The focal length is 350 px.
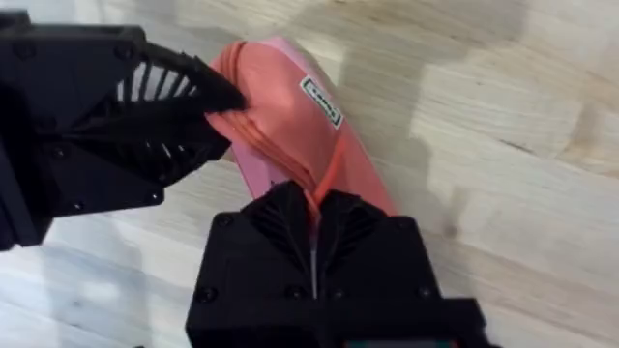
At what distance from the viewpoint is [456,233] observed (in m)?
0.299

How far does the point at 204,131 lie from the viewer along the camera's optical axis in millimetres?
194

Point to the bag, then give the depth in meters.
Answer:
(301, 115), 0.198 meters

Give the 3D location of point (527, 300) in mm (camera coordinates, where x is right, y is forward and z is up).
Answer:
(188, 311, -116)

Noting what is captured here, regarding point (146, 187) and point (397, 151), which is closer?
point (146, 187)

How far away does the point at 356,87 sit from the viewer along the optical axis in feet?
0.892

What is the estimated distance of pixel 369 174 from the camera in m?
0.218

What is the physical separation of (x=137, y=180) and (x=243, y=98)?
7.0 centimetres

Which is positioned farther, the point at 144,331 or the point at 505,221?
the point at 144,331

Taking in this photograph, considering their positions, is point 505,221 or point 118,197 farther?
point 505,221

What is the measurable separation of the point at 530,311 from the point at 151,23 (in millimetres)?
400

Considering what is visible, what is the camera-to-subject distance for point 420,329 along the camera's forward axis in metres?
0.102

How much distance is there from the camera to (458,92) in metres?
0.266

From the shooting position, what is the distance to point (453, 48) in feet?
0.846

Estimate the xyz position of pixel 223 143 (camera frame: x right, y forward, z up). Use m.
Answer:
(-0.052, 0.203, 0.015)

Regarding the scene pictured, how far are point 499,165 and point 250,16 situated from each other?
0.737ft

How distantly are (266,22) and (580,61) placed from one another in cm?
22.9

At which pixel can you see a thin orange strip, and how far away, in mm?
[335, 168], 201 mm

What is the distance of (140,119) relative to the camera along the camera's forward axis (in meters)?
0.176
